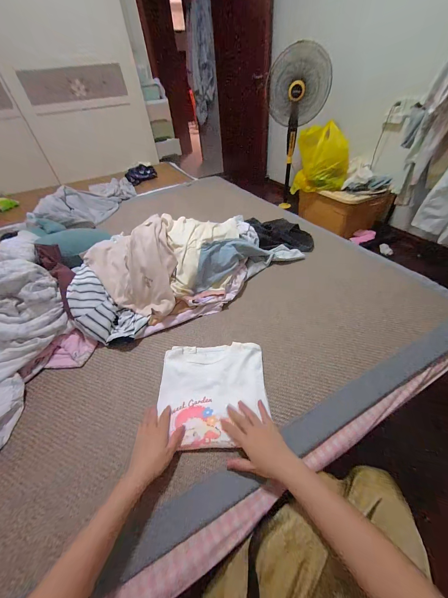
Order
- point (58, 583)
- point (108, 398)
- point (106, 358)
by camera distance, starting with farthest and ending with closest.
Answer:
point (106, 358) > point (108, 398) > point (58, 583)

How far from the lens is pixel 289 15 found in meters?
1.726

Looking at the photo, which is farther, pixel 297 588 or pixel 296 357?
pixel 296 357

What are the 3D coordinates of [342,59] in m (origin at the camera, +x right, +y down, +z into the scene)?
(0.868, -1.755, 1.625)

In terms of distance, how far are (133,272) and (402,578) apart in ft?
2.598

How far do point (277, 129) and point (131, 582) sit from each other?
2.796 metres

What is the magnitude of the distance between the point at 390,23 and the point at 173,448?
99.31 inches

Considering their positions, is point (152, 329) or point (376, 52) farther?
point (376, 52)

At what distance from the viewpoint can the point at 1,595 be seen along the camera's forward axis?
0.343 m

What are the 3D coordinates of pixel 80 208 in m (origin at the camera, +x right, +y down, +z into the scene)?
(-0.880, -0.552, 1.359)

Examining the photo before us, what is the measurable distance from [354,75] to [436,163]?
108.2cm

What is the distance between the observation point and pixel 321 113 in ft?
6.159

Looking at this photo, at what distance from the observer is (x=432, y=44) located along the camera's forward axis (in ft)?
4.330

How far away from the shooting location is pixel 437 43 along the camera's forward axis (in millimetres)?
1297

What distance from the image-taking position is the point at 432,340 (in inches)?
23.21

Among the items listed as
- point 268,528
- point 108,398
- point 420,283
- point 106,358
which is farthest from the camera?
point 420,283

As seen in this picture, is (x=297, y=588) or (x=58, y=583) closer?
(x=58, y=583)

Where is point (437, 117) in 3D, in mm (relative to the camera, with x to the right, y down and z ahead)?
(1007, -855, 1049)

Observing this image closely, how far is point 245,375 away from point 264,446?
15.9 centimetres

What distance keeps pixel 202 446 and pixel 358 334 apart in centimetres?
50.1

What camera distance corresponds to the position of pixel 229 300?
0.759 metres

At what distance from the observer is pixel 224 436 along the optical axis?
45.1 centimetres

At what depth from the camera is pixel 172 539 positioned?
377 millimetres
